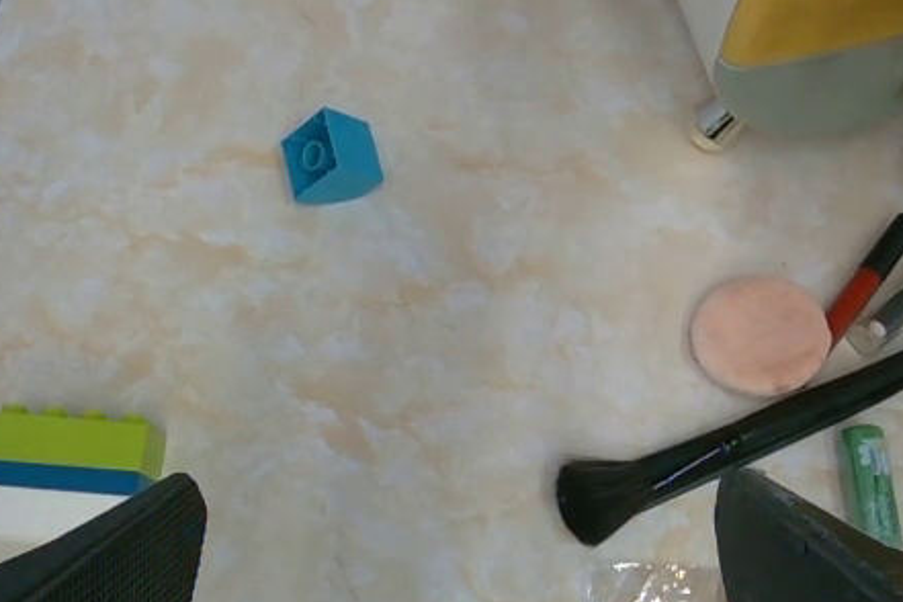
object width the blue block at (x=332, y=166) = 4.2 cm
